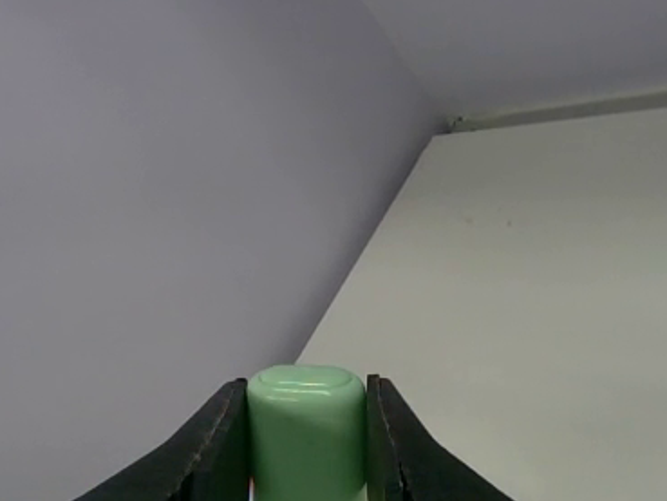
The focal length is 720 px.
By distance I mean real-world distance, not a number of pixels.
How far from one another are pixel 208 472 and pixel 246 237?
648 millimetres

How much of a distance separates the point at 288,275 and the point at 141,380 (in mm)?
191

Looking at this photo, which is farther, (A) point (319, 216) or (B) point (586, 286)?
(A) point (319, 216)

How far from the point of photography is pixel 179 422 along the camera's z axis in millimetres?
697

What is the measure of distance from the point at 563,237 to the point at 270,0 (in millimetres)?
376

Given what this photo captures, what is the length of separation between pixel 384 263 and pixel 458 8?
27.0cm

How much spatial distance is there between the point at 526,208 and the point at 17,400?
19.33 inches

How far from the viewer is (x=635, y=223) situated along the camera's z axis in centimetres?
58.3

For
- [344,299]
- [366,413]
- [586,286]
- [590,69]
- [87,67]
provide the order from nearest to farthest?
[366,413]
[586,286]
[87,67]
[590,69]
[344,299]

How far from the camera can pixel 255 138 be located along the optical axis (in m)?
0.739

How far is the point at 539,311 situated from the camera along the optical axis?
0.586 metres

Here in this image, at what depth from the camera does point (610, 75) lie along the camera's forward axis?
70.6 cm

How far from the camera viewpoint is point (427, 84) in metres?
0.858

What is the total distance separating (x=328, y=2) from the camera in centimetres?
78.5

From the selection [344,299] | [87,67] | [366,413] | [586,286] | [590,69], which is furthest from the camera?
[344,299]

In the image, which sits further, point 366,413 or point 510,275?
point 510,275

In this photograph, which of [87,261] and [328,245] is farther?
[328,245]

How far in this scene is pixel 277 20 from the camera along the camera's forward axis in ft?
2.454

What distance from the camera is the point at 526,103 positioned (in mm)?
800

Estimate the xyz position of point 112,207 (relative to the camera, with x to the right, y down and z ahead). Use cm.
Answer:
(-20.0, -3.9, 65.1)

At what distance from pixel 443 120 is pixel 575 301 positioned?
389 mm

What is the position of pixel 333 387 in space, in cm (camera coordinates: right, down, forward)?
(0.0, 2.5, 13.1)

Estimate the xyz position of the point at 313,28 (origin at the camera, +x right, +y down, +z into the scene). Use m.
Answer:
(-0.021, -0.234, 0.776)
